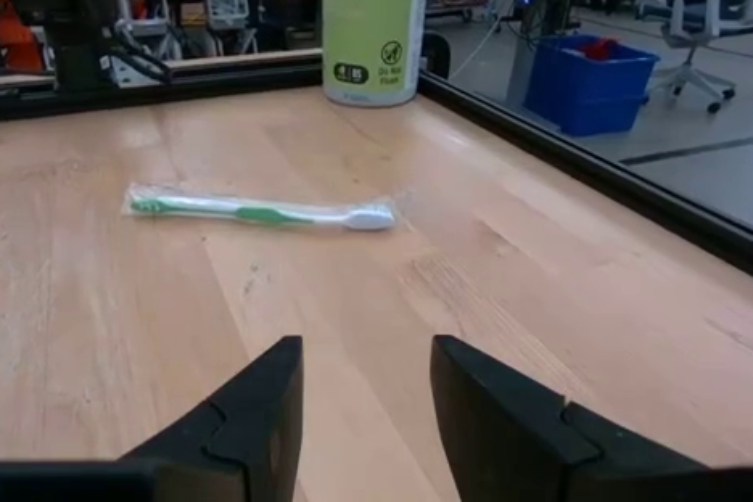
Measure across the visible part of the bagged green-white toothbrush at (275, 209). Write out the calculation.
Actual size ~ 19.8 cm
Edges: (125, 199), (395, 217)
Size in the image = sqrt((395 - 125)**2 + (217 - 199)**2) = 271 px
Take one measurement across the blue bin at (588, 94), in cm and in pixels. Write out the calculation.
Actual size ~ 55.9 cm
Edges: (533, 69), (641, 105)
Size in the image = sqrt((641 - 533)**2 + (105 - 69)**2) = 114 px
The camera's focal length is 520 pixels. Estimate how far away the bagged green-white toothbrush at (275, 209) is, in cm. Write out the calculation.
Distance from the camera = focal length * actual size / size in the image = 520 * 19.8 / 271 = 38.0 cm
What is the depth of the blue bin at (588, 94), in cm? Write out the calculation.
Distance from the camera = focal length * actual size / size in the image = 520 * 55.9 / 114 = 255.0 cm
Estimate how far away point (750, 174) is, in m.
2.28
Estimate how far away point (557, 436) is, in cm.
6.4
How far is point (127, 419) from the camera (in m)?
0.23
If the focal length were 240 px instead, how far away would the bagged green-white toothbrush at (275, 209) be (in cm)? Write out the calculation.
Distance from the camera = focal length * actual size / size in the image = 240 * 19.8 / 271 = 17.5 cm
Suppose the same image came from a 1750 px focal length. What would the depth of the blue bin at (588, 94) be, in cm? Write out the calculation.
Distance from the camera = focal length * actual size / size in the image = 1750 * 55.9 / 114 = 858.1 cm
